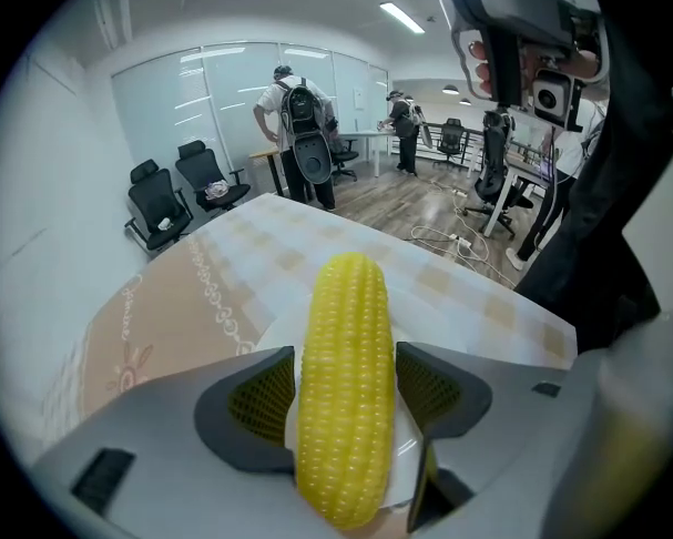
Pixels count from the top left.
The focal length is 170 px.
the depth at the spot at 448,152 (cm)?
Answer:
286.9 centimeters.
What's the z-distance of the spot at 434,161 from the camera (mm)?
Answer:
3466 millimeters.
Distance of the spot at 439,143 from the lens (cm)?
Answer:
303.8 centimeters.
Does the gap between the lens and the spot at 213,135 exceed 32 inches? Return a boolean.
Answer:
True
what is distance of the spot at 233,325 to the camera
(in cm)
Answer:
14.6 centimeters.
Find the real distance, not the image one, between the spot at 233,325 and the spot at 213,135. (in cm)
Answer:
256.1 centimeters.
